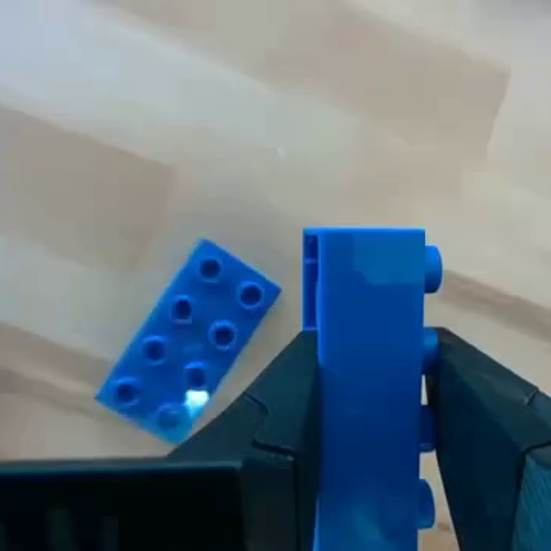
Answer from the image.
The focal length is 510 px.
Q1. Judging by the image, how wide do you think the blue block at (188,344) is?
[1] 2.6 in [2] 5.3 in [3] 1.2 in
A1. [3] 1.2 in

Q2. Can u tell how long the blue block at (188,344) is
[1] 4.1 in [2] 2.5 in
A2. [2] 2.5 in

